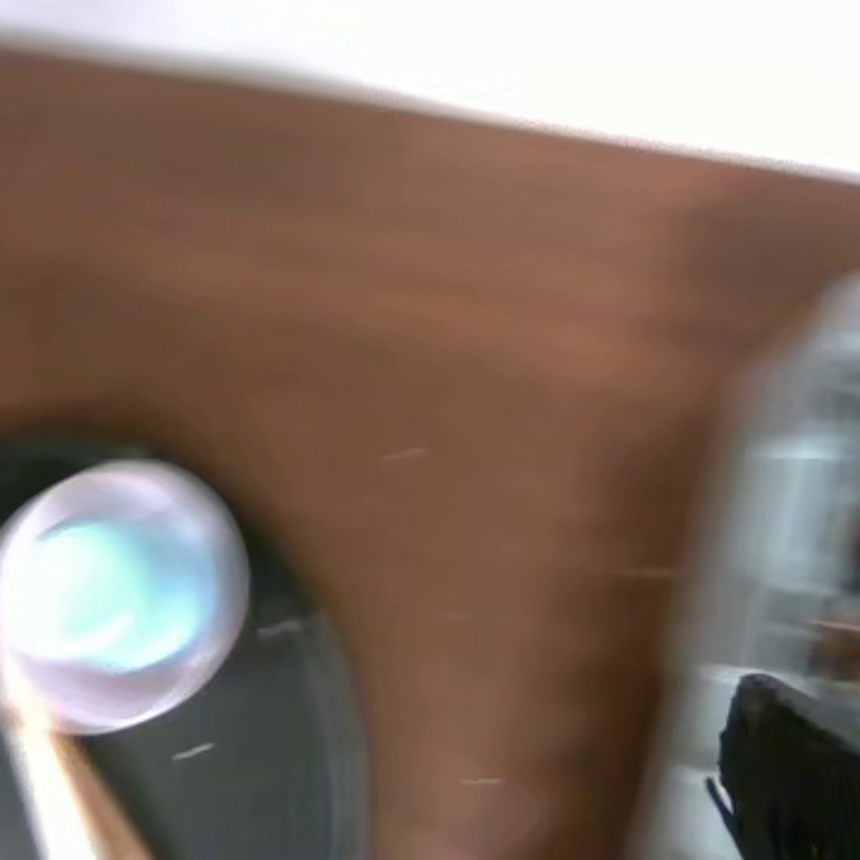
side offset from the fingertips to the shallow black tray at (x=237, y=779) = left 2.3 in
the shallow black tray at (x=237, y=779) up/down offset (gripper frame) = down 9.4 in
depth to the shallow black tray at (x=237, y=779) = 14.7 in
